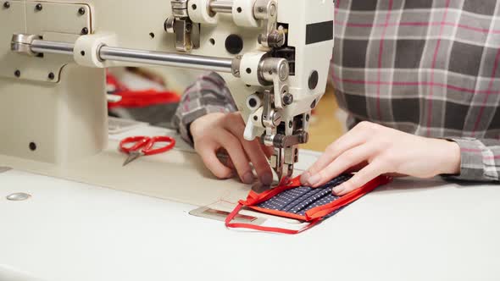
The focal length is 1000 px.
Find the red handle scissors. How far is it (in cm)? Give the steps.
Position in the image: (144, 146)
Edges: (120, 150), (175, 141)
Apparent span = √((175 − 120)² + (150 − 141)²) = 56 px
Physical span ≈ 6.7 cm
Distance from the camera = focal length × physical span ÷ apparent span = 1000 × 6.7 ÷ 56 = 119.6 cm
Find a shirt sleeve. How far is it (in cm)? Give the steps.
Position in the image: (202, 102)
Edges: (175, 128), (225, 81)
Apparent span = √((225 − 175)² + (128 − 81)²) = 69 px
Physical span ≈ 8.6 cm
Distance from the camera = focal length × physical span ÷ apparent span = 1000 × 8.6 ÷ 69 = 124.6 cm
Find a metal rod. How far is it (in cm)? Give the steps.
Position in the image: (141, 57)
Edges: (30, 45), (230, 65)
Apparent span = √((230 − 30)² + (65 − 45)²) = 201 px
Physical span ≈ 21.3 cm
Distance from the camera = focal length × physical span ÷ apparent span = 1000 × 21.3 ÷ 201 = 106.0 cm
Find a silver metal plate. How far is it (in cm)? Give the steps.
Position in the image: (224, 215)
Edges: (191, 211), (263, 221)
Apparent span = √((263 − 191)² + (221 − 211)²) = 73 px
Physical span ≈ 7.4 cm
Distance from the camera = focal length × physical span ÷ apparent span = 1000 × 7.4 ÷ 73 = 101.4 cm
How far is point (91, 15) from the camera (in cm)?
110.9
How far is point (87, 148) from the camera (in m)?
1.191
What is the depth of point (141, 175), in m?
1.126
